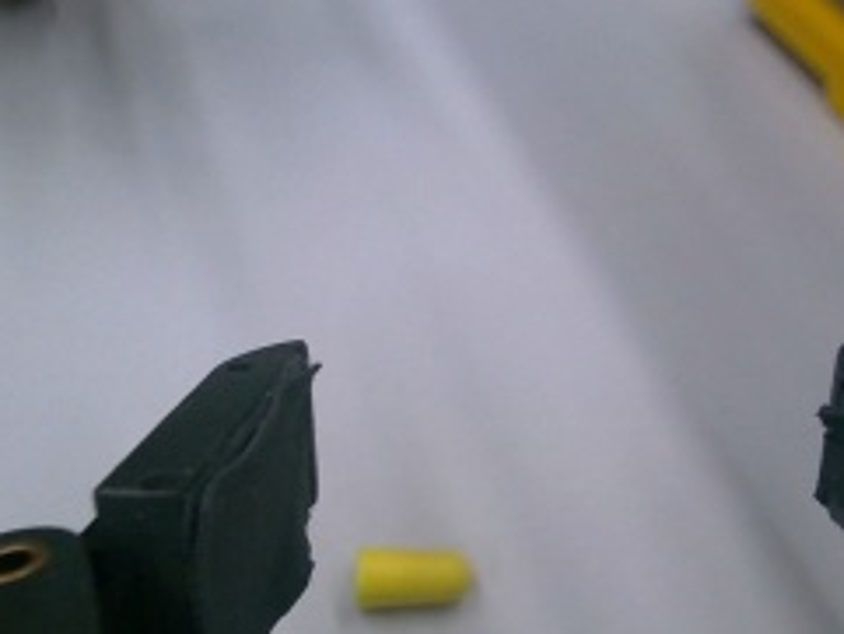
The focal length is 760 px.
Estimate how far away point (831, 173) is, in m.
0.278
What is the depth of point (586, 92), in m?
0.293
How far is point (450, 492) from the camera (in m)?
0.182
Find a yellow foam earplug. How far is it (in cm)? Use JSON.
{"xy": [404, 576], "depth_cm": 15.5}
